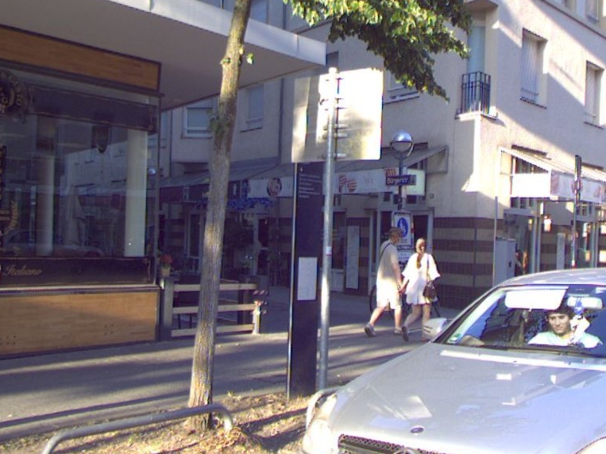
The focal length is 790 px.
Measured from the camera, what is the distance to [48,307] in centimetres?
926

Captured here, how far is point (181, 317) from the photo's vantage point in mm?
11555

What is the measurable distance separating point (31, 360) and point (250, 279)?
4.18m

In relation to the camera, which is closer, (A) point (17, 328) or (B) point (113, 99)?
(A) point (17, 328)

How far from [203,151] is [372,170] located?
11201 millimetres

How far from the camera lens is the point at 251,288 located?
39.8 ft

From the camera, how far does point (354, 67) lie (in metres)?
6.81

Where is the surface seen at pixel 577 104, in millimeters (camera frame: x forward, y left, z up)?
(21271, -7332, 3152)

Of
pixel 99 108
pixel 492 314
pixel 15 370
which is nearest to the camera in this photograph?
pixel 492 314

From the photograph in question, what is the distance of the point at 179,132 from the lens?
28424 millimetres

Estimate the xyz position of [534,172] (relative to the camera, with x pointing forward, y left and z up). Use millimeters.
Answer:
(18232, -5298, 1198)

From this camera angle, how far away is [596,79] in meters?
23.0

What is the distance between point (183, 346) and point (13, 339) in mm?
2191

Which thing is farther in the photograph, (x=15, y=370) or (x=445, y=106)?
(x=445, y=106)

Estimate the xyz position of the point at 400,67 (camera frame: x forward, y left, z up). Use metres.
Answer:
(7.13, -0.87, 1.38)

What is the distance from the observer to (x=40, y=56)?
30.2 ft

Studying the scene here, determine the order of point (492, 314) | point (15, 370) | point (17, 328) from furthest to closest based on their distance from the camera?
point (17, 328) → point (15, 370) → point (492, 314)

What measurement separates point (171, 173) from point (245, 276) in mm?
19161

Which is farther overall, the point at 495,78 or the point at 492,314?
the point at 495,78

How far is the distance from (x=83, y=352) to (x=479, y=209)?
1052 centimetres

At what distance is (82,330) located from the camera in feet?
31.6

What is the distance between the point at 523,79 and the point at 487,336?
48.4 ft

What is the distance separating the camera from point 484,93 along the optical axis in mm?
17990
